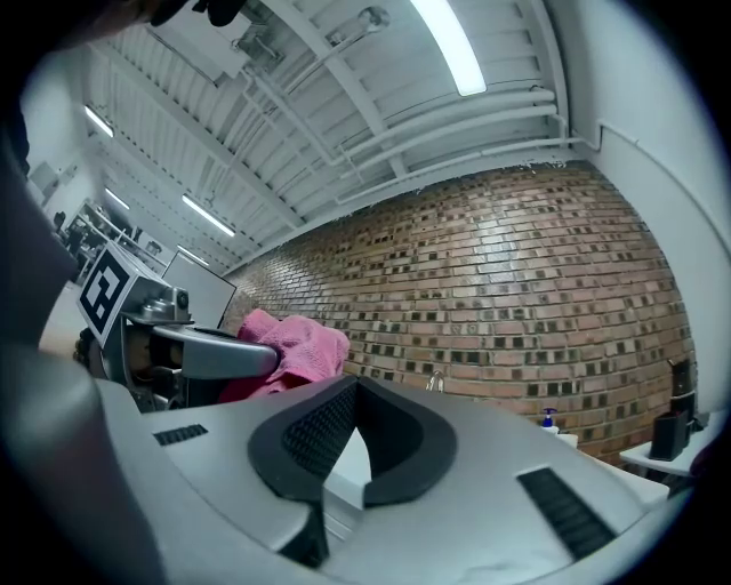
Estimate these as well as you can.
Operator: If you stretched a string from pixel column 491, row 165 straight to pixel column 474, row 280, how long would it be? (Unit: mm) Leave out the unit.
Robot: 1149
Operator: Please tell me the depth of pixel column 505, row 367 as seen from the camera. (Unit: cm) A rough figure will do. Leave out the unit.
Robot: 52
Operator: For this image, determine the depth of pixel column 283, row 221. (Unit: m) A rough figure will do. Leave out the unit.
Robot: 2.29
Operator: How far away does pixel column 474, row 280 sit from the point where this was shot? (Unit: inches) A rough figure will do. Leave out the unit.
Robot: 30
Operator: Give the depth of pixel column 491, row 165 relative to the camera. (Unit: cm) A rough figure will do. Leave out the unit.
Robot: 103
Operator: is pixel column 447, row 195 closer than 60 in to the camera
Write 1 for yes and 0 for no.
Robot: 1
